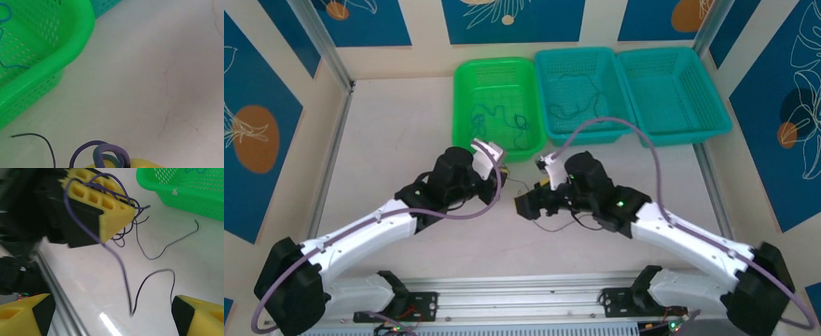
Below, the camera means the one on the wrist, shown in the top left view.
How far apart are the point at (206, 92) and the point at (208, 84) in real space, point to point?
Answer: About 1.3 centimetres.
How far apart are the point at (183, 1) and the point at (171, 83) in real space, point to point?
Answer: About 14.8 centimetres.
How far apart are the point at (29, 0) and the point at (67, 21) in real space, point to point?
Answer: About 7.0 centimetres.
How far does the camera sit from the point at (208, 84)?
Answer: Maybe 32.8 centimetres.
In this picture, how far from the camera is the point at (171, 83)?
Answer: 32.5 centimetres, roughly.
How far does the camera sit from the point at (183, 1)?
Answer: Estimated at 40.0 centimetres.
What's the range from the camera to the point at (29, 0)?
Answer: 30.5 centimetres, roughly.
